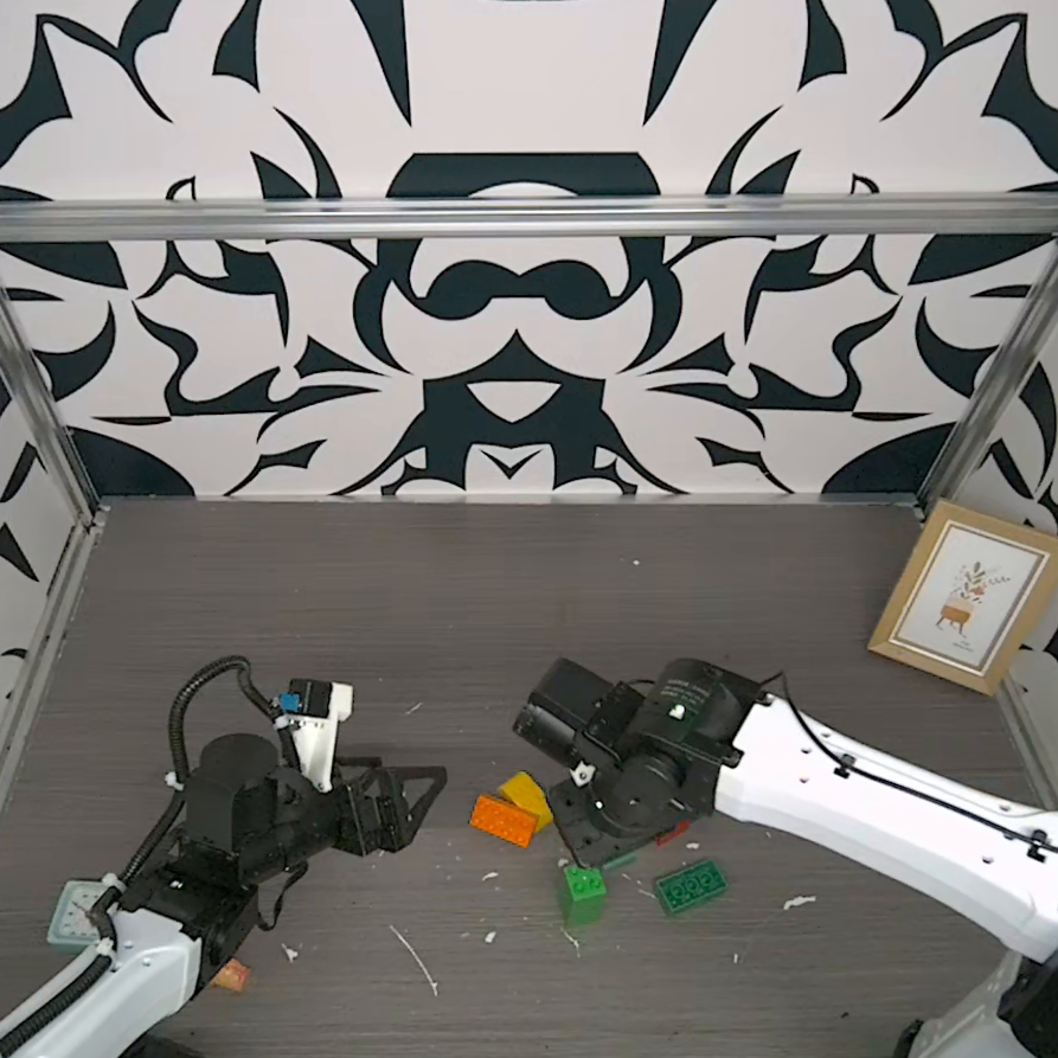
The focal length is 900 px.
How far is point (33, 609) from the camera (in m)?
1.171
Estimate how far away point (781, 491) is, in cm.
127.9
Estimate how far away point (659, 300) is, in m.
1.040
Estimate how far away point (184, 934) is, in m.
0.593
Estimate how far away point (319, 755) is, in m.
0.741
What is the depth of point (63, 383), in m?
1.125
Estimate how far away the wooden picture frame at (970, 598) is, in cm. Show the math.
Opposite edges: (932, 678), (1007, 519)
Real size: about 19.8 cm
Apparent size = sqrt((1007 - 932)^2 + (678 - 519)^2) = 176 px
Distance = focal length * real size / apparent size = 900 * 19.8 / 176 = 101.2 cm
